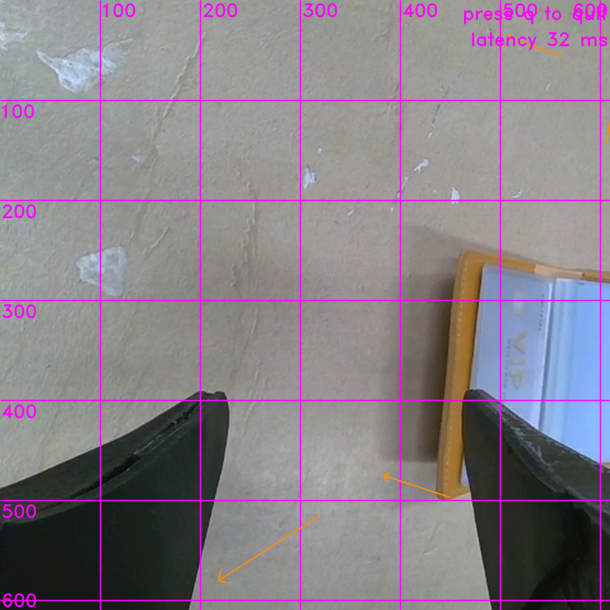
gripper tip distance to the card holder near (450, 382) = 3 inches
